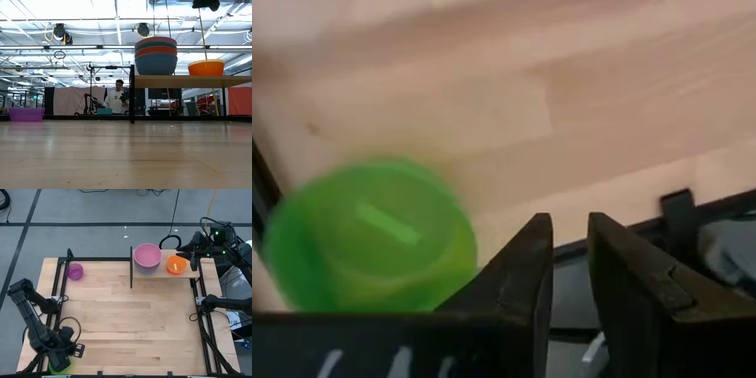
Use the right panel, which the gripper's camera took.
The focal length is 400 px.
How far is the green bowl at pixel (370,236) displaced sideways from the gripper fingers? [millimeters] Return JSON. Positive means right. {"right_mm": -121}
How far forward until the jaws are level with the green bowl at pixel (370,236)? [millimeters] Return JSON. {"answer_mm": 137}
